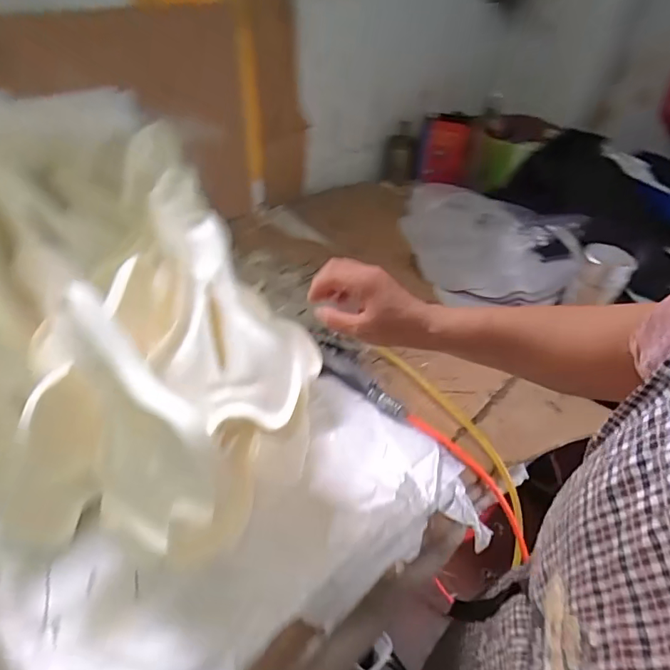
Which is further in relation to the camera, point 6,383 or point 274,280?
point 274,280

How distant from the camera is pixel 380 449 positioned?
66.3 cm

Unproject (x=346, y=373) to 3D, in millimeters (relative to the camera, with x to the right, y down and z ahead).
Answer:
(17, 60, 741)

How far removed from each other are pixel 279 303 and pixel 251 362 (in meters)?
0.38

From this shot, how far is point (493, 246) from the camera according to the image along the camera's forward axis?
963 millimetres

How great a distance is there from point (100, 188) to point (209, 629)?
2.341 feet

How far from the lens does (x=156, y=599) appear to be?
50.4 cm

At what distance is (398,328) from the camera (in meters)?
0.45

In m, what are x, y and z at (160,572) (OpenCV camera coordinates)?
(-0.190, 0.259, 0.521)

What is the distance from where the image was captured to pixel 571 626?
258 mm

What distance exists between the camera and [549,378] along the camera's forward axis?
0.45m

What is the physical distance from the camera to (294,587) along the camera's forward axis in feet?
1.70

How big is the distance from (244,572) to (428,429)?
31.2cm

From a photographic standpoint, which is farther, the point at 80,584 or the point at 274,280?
the point at 274,280

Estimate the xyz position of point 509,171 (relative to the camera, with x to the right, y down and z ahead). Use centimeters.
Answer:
(44.3, -41.6, 121.8)

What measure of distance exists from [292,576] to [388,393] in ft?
0.96

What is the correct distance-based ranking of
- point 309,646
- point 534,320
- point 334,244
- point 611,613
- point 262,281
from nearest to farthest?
point 611,613 → point 534,320 → point 309,646 → point 262,281 → point 334,244

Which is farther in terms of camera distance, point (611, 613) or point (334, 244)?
point (334, 244)

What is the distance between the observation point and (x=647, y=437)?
253 millimetres

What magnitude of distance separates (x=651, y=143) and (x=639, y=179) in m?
0.13

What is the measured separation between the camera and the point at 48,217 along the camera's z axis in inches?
27.99

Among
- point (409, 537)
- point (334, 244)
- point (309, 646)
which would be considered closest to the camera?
point (309, 646)

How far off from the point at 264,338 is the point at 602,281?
0.53 m
